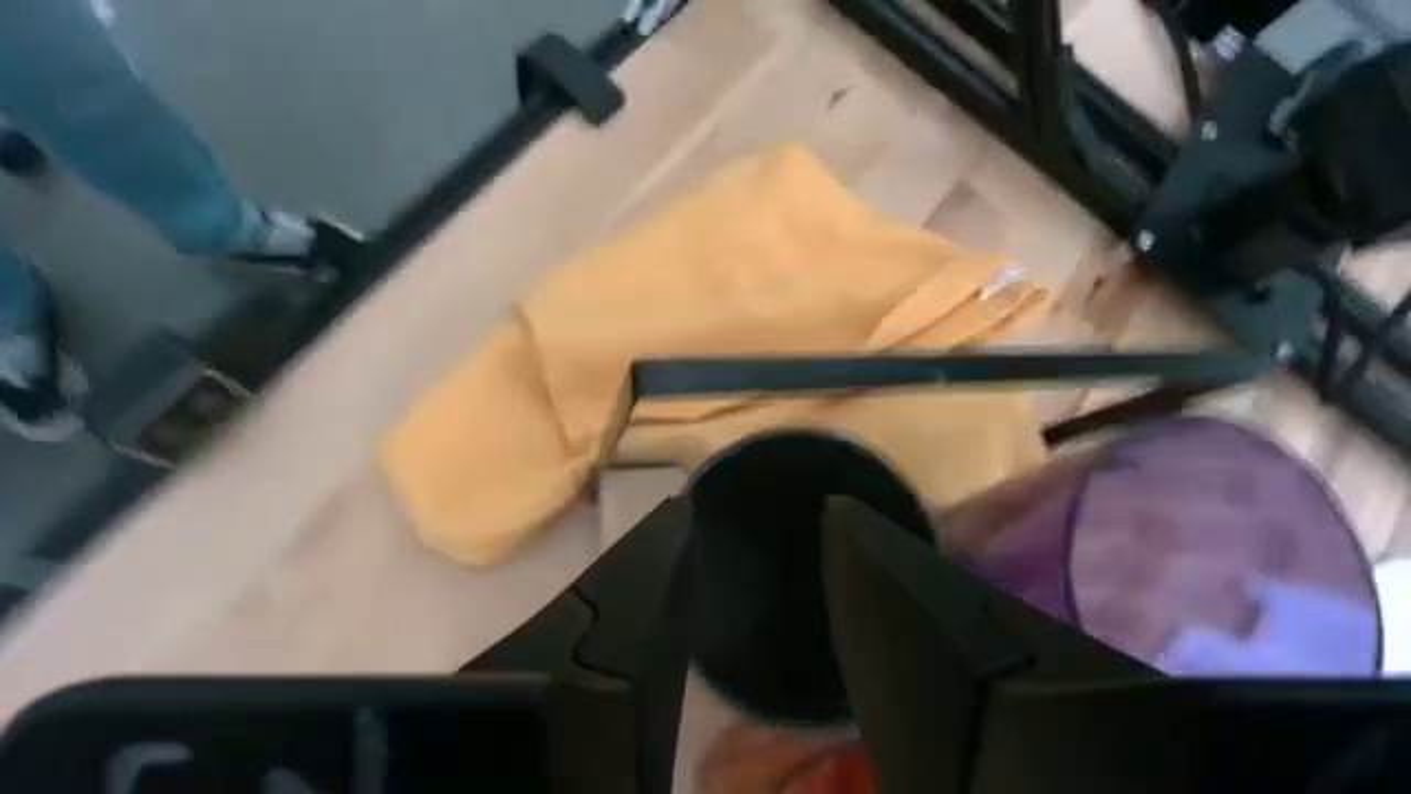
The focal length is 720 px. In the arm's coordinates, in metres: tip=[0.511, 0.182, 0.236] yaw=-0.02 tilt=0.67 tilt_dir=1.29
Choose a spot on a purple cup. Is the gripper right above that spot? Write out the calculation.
Purple cup: at (1202, 541)
Where the gripper would land: (620, 585)
Offset right in the image ~ 0.128 m
Offset up in the image ~ 0.004 m
Image right, in the arm's axes = (cos(yaw), sin(yaw)) = (cos(-0.02), sin(-0.02)) = (1.000, -0.020)
Image up, in the arm's axes = (-sin(yaw), cos(yaw)) = (0.020, 1.000)
Move = offset right * image right + offset up * image up = 0.128 * (1.000, -0.020) + 0.004 * (0.020, 1.000) = (0.128, 0.001) m
Target = tip + move = (0.511, 0.182) + (0.128, 0.001) = (0.639, 0.183) m
Distance to move = sqrt(0.128**2 + 0.001**2) = 0.128 m
Lined up (within 0.02 m)? 0.128 >= 0.02, so no
